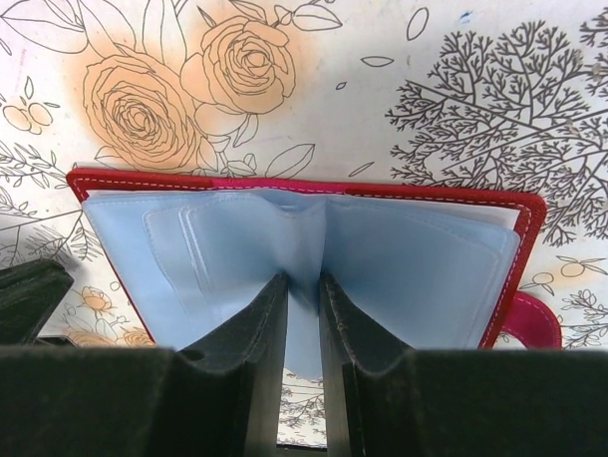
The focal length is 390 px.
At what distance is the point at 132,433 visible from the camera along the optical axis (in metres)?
0.029

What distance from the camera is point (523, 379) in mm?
32

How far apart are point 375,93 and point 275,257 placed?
65 millimetres

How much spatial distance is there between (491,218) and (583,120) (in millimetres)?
34

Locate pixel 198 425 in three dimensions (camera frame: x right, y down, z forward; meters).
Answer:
(-0.011, 0.020, 0.040)

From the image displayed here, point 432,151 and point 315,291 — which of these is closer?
point 432,151

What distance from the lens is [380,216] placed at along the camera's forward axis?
0.404ft

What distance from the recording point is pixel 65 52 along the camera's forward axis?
0.114 meters

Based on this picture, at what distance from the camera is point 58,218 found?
6.43 inches

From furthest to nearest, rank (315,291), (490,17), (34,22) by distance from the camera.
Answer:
1. (315,291)
2. (34,22)
3. (490,17)

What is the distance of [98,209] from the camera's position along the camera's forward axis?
141 mm

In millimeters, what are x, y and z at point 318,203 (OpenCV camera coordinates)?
(5, -8, 124)

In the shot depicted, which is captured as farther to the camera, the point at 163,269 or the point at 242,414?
the point at 163,269

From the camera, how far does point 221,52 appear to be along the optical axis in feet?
0.344

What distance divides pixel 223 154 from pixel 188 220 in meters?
0.027

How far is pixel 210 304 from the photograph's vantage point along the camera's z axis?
162 mm

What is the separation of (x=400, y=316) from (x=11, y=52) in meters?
0.156

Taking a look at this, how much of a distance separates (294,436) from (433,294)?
0.173m

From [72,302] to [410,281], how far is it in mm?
175

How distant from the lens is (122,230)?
143 millimetres

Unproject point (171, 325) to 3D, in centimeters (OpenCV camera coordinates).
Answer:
(-5.9, 4.3, 17.5)

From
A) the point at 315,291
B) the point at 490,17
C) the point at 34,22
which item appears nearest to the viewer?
the point at 490,17

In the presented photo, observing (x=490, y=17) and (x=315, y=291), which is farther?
(x=315, y=291)
